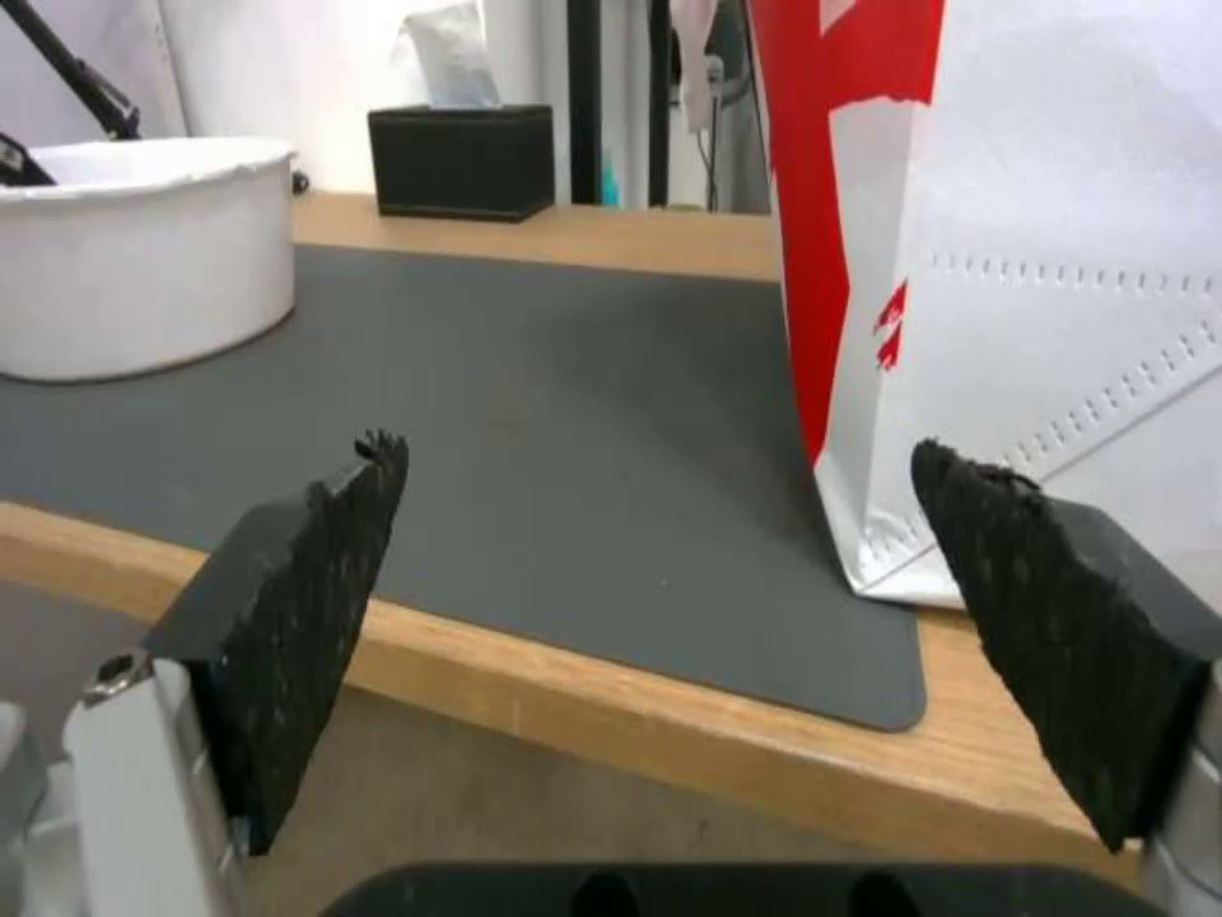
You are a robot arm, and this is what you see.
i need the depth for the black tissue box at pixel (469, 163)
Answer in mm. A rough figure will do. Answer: 751 mm
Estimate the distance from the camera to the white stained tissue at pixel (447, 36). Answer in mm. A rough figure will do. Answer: 722 mm
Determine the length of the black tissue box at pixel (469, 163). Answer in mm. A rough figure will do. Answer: 227 mm
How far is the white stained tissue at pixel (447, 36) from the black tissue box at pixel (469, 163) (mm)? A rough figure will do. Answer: 109 mm
